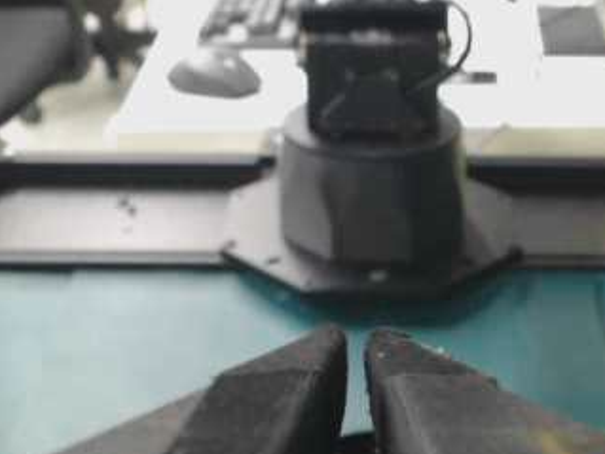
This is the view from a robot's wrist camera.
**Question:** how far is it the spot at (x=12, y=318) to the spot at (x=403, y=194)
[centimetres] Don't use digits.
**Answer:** twenty-six centimetres

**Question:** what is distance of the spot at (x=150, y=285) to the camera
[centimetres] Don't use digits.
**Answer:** eighty centimetres

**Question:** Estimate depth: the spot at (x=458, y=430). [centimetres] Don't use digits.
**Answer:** eight centimetres

